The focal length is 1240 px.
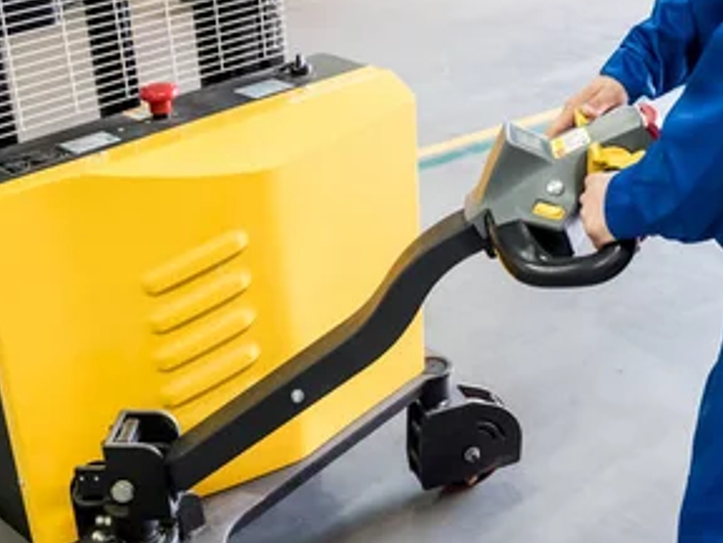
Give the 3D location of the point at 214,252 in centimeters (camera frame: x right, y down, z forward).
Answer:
(-23, -3, 198)

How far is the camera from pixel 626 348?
290 centimetres

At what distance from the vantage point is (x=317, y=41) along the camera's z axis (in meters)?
5.22

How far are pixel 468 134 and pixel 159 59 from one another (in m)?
2.12

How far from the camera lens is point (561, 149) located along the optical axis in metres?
1.46

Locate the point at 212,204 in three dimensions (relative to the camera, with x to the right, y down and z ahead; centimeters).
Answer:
(-23, -10, 194)

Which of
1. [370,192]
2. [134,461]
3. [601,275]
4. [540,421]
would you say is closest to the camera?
[601,275]

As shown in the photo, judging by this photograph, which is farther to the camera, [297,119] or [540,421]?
[540,421]

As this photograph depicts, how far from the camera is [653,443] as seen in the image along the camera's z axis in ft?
8.33

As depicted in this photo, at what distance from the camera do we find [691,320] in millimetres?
2995

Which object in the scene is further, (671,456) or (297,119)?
(671,456)

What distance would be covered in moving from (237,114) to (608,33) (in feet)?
11.4

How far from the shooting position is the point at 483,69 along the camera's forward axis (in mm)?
4818

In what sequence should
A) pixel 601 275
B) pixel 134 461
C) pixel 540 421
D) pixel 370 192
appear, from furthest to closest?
pixel 540 421
pixel 370 192
pixel 134 461
pixel 601 275

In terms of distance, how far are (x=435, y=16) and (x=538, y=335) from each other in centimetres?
289

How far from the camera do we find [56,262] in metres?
1.85

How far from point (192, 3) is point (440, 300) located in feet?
4.06

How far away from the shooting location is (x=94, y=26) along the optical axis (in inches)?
81.2

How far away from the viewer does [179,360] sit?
2012 mm

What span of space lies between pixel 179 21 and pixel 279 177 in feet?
1.37

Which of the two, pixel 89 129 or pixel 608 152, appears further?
pixel 89 129

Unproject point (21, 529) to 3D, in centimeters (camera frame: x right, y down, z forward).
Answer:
(-54, 41, 207)

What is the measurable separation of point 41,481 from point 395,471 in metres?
0.78
